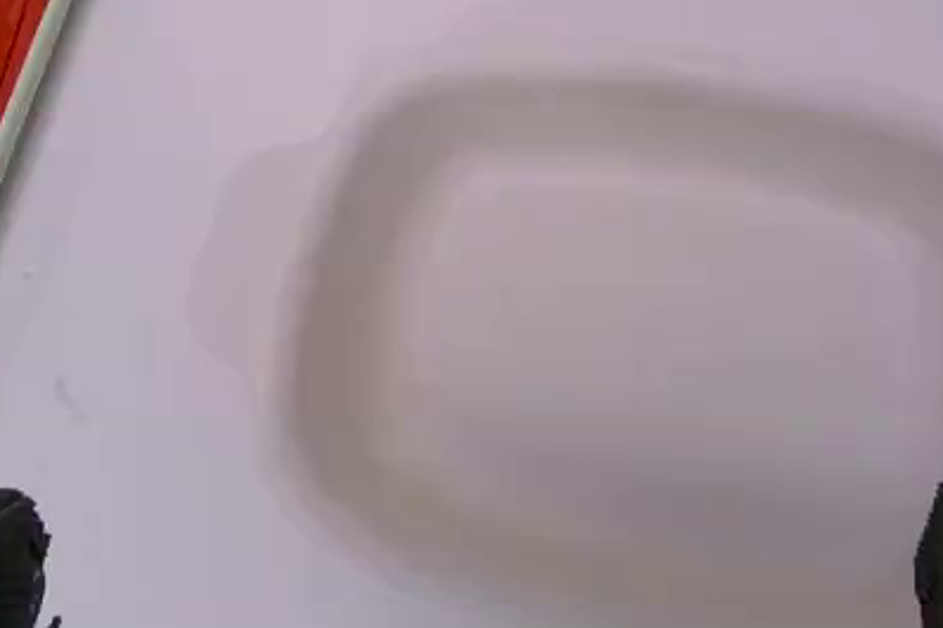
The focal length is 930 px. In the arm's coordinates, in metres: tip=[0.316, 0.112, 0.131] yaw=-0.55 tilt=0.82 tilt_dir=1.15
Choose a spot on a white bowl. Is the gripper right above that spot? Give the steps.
White bowl: pixel (669, 309)
Going straight down, the gripper lands at: (579, 541)
Error right in the image ≈ 0.028 m
Error up in the image ≈ 0.062 m
Image right, in the arm's axes = (cos(yaw), sin(yaw)) = (cos(-0.55), sin(-0.55)) = (0.853, -0.523)
Image up, in the arm's axes = (-sin(yaw), cos(yaw)) = (0.523, 0.853)
Move = error right × image right + error up × image up = 0.028 × (0.853, -0.523) + 0.062 × (0.523, 0.853) = (0.056, 0.038) m
Goal = tip + move = (0.316, 0.112) + (0.056, 0.038) = (0.372, 0.150) m
Distance to move = √(0.056² + 0.038²) = 0.068 m
Lined up (within 0.02 m)? 0.068 ≥ 0.02, so no
